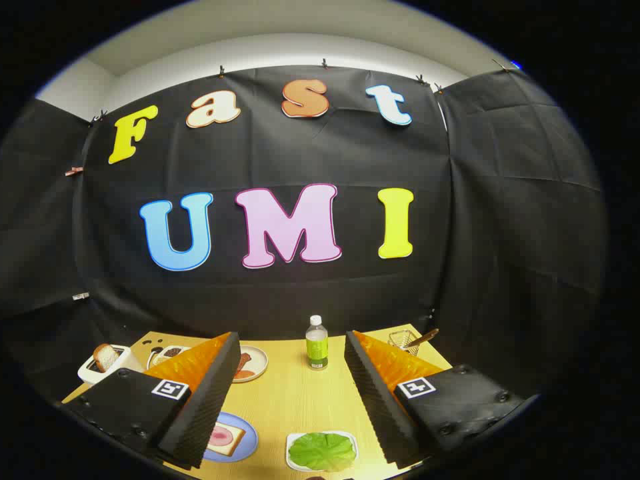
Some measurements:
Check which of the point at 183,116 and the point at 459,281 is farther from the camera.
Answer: the point at 459,281
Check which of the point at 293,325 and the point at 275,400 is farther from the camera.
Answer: the point at 293,325
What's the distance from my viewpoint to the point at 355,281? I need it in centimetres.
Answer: approximately 80 centimetres
